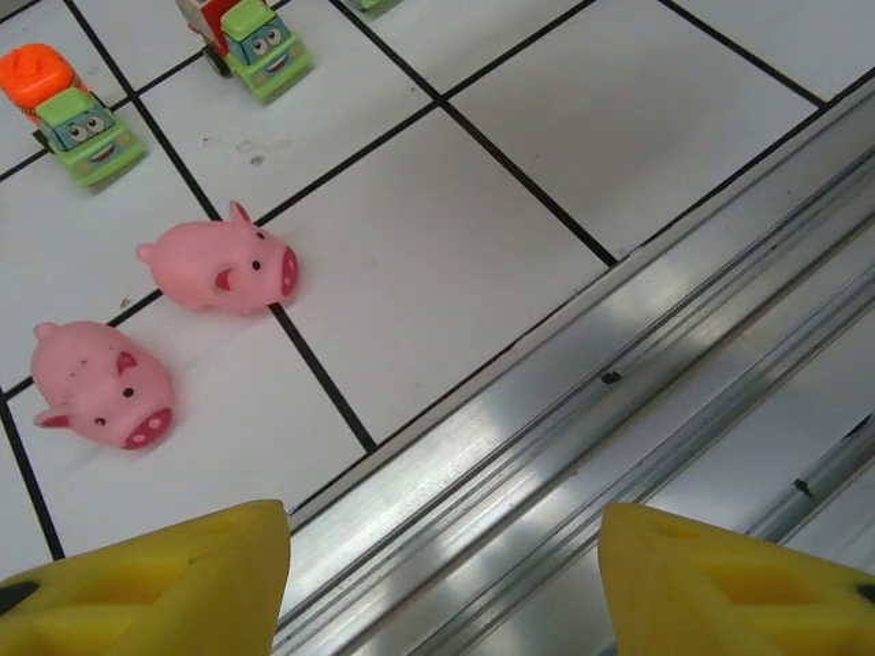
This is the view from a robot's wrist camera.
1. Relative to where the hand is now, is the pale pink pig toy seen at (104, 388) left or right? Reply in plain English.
Aligning the TCP with the pale pink pig toy seen at (104, 388) requires a shift to the left.
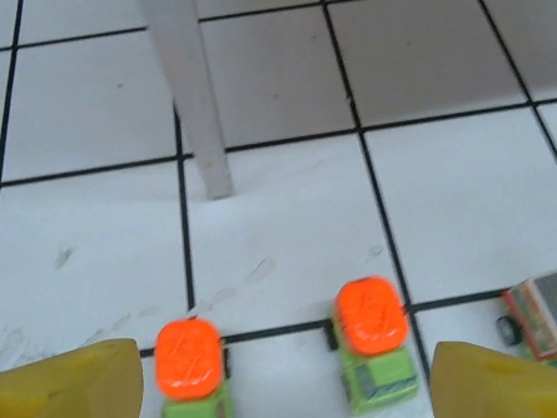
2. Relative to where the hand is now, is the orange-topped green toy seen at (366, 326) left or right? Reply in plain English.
Aligning the TCP with the orange-topped green toy seen at (366, 326) requires a shift to the right.
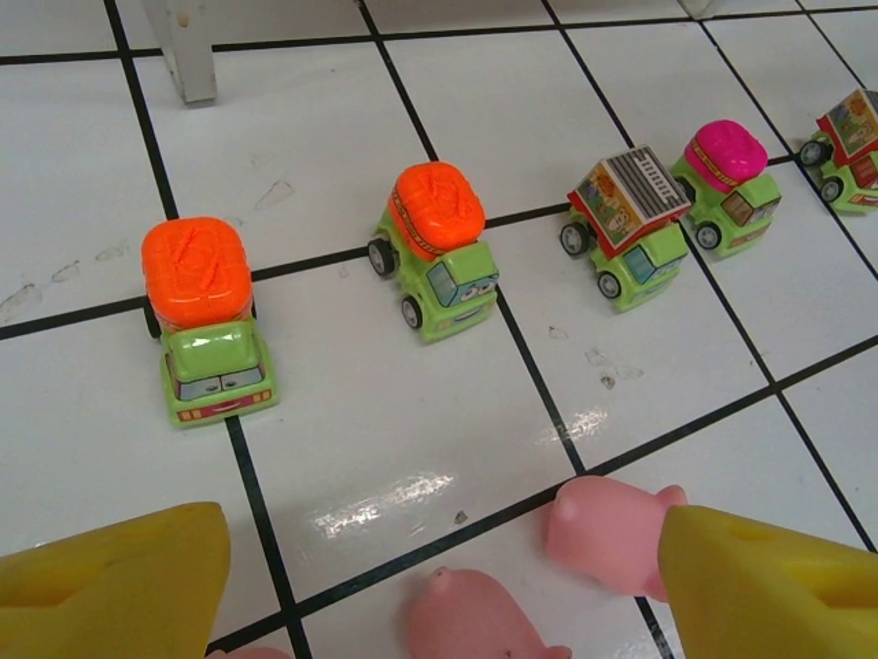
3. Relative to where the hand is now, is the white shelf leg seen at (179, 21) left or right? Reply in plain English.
Aligning the TCP with the white shelf leg seen at (179, 21) requires a shift to the left.
